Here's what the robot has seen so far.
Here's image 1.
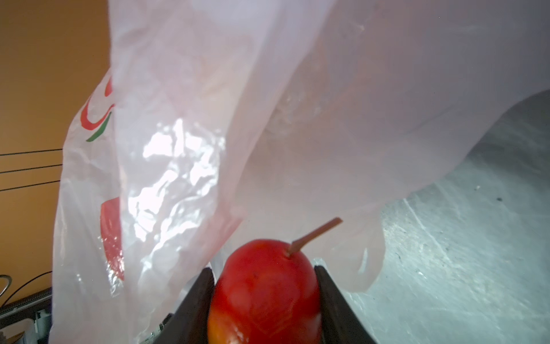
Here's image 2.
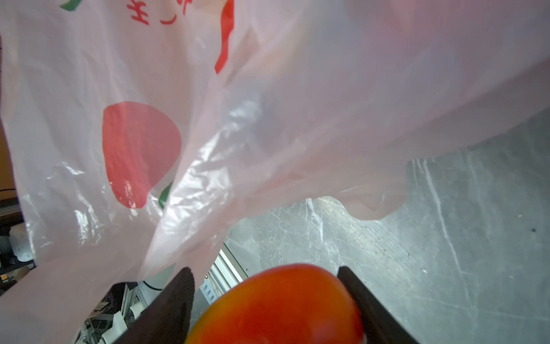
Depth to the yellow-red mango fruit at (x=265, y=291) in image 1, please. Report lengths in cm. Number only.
6.8
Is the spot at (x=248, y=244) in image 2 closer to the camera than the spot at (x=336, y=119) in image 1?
no
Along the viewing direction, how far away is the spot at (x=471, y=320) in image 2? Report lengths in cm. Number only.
14.8
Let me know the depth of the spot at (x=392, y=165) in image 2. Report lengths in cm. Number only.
15.7
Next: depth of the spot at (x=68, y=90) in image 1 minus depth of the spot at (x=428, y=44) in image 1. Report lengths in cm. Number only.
28.7
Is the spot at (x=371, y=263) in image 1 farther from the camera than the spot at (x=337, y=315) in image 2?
yes
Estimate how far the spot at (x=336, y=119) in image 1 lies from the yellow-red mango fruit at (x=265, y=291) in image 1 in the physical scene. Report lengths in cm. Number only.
14.7
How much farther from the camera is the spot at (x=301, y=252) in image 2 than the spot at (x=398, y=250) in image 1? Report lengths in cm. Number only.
7.7
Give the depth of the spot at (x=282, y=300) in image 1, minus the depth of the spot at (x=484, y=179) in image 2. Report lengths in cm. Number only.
-6.2
